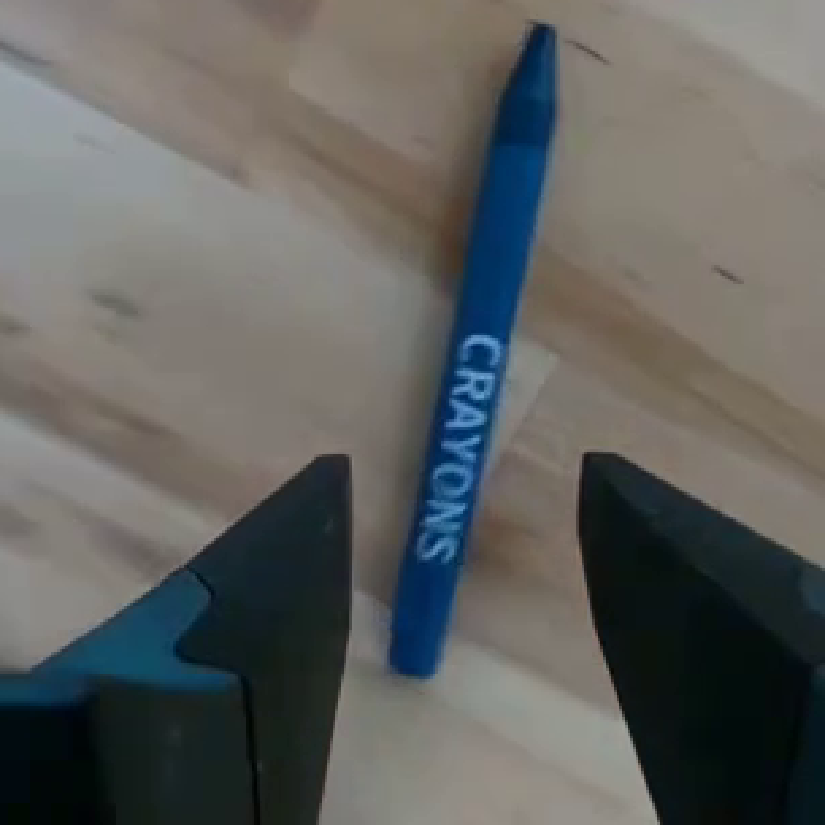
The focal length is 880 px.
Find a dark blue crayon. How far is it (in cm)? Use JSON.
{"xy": [474, 339], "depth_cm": 11.3}
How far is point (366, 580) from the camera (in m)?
0.126
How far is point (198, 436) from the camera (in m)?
0.123
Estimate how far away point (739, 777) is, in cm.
6.9
